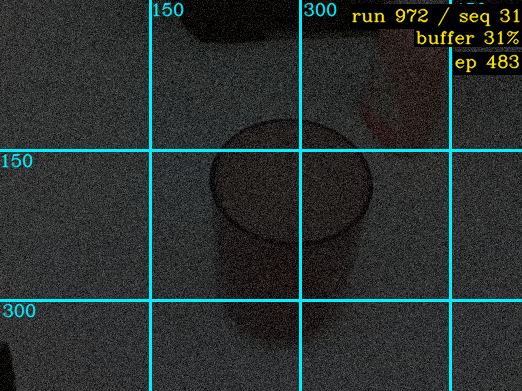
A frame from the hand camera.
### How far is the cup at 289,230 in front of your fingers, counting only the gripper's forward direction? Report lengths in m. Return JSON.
{"result_m": 0.223}

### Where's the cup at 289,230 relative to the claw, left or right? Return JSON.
{"result": "right"}

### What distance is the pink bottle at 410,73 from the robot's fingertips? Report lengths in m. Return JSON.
{"result_m": 0.302}

